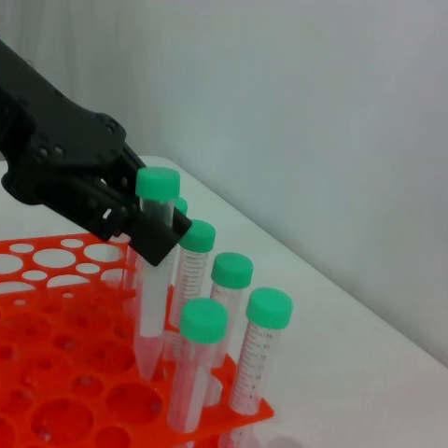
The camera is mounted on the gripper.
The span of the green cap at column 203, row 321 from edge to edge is 0.019 m.
